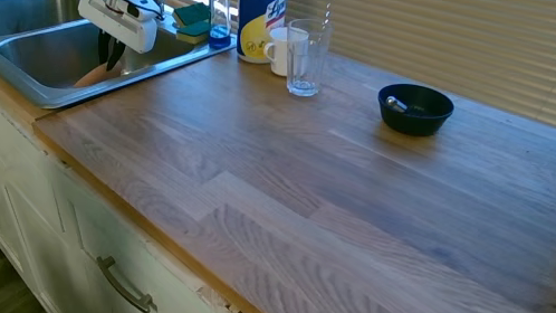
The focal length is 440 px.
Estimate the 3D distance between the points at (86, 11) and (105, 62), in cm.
12.3
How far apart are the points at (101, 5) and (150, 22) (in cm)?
12.9
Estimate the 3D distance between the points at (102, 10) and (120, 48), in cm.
9.2
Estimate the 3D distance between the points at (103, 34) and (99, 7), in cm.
6.2
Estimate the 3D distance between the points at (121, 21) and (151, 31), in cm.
7.5
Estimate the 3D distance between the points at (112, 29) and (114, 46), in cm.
4.2
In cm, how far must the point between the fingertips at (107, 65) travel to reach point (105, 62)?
1.0
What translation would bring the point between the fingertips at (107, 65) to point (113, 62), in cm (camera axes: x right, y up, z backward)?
1.9, 0.5, 2.0
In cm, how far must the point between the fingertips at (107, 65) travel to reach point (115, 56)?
4.5
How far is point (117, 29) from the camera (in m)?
0.978
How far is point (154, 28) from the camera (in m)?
0.960
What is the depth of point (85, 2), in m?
0.997
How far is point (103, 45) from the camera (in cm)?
103.0
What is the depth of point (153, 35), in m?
0.965
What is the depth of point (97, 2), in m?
0.982
